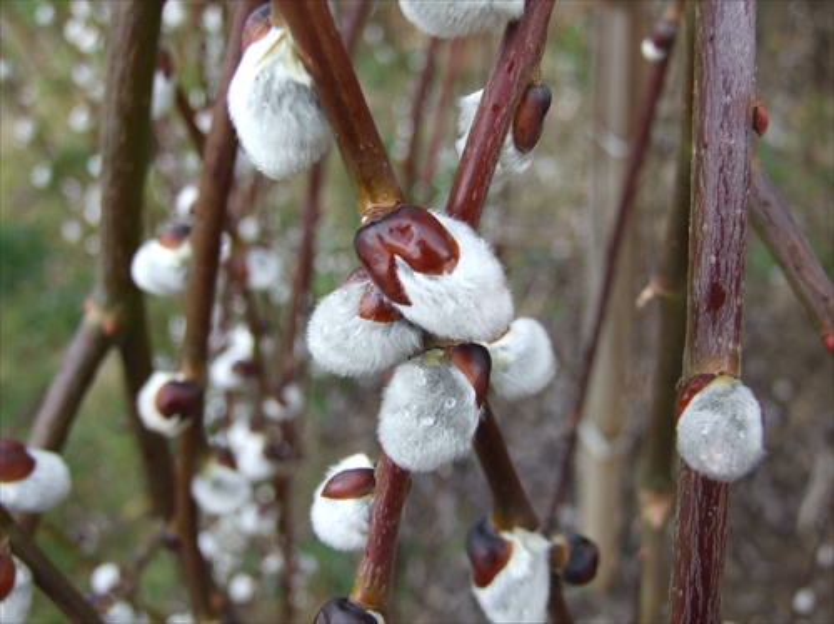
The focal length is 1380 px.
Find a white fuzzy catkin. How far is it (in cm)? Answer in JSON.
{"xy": [277, 107], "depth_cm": 12.4}
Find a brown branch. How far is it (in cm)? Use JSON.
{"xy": [382, 538], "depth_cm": 12.8}
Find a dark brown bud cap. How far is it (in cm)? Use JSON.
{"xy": [404, 246], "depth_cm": 11.5}
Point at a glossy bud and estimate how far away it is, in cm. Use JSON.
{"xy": [486, 553], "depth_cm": 15.7}
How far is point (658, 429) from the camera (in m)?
0.21
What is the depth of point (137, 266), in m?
0.19
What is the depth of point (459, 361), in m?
0.12
